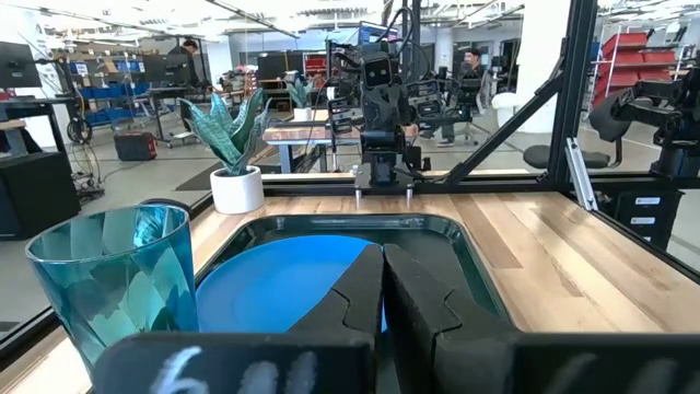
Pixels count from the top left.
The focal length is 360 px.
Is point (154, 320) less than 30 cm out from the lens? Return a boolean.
True
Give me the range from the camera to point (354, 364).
About 3.5 cm.
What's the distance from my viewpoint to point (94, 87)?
About 471.3 cm.
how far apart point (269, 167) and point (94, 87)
About 368.1 cm.
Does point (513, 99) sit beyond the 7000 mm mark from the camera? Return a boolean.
False
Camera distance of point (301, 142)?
About 190.8 cm.
